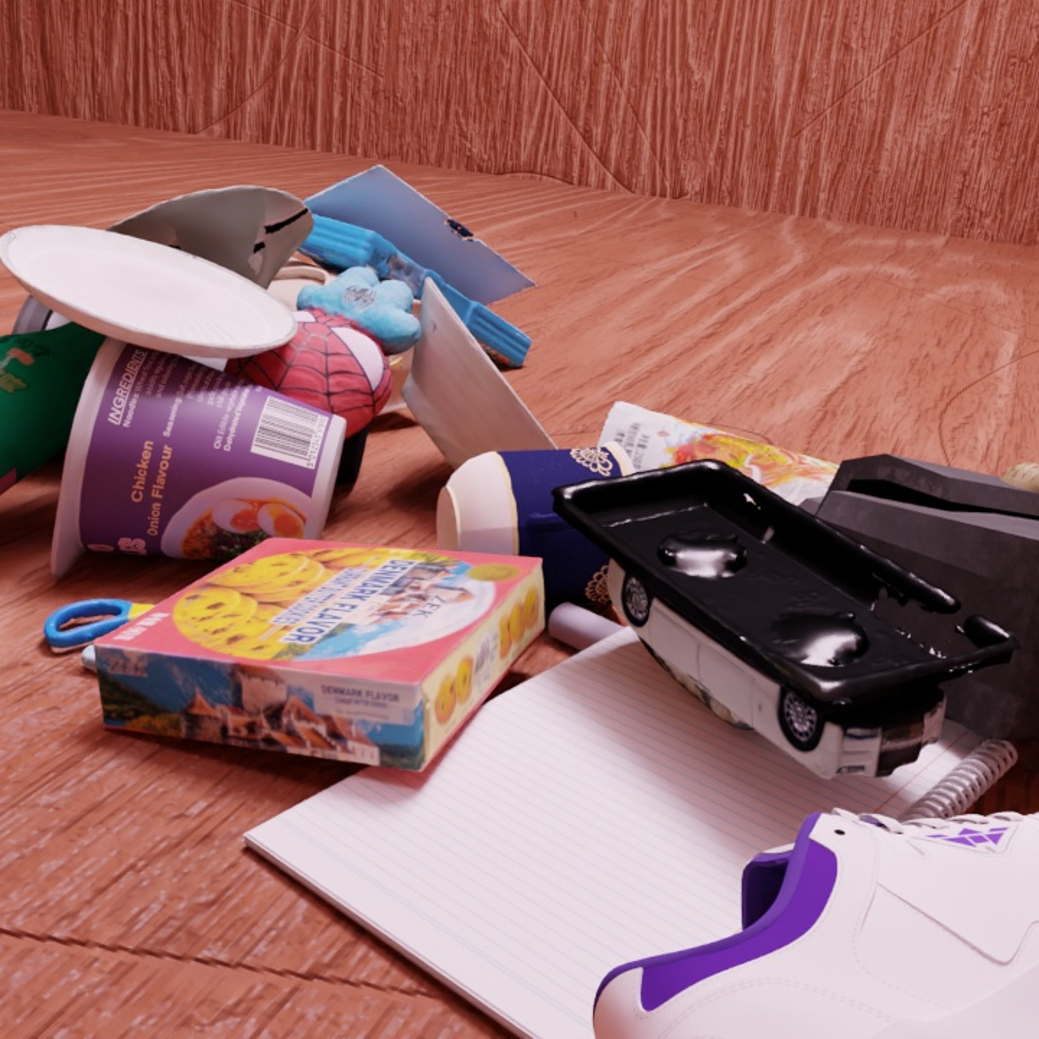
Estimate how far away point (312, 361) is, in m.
0.736
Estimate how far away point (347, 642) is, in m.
0.547
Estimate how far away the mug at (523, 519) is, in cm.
66.2
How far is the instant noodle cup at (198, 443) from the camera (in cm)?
68.8
